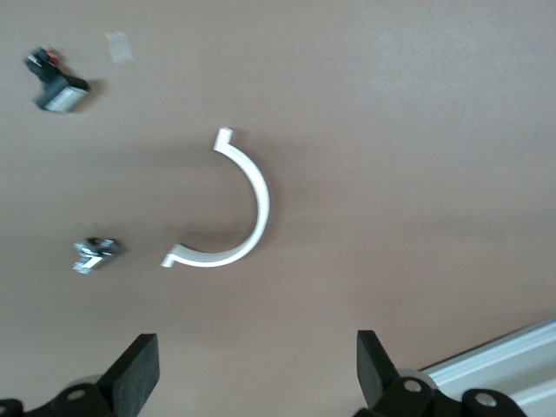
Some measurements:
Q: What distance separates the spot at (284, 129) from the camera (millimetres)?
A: It's about 387 mm away.
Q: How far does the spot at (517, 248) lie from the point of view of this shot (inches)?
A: About 16.1 in.
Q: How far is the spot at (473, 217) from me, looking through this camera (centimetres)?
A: Its depth is about 40.2 cm.
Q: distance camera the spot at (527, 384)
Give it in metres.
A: It's 0.409 m away.
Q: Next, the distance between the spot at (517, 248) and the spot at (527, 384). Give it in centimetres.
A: Around 16.6 cm.
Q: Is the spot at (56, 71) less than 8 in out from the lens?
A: no
